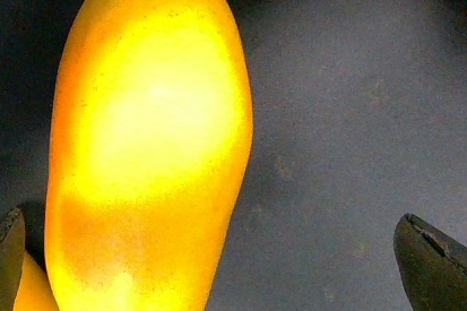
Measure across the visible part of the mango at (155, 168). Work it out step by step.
Real size ≈ 5.4 cm
Edge pixels: (49, 157), (243, 177)
Size in the image = √((243 - 49)² + (177 - 157)²) = 195 px
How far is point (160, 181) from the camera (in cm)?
11.2
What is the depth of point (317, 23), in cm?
16.0
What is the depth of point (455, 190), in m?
0.156
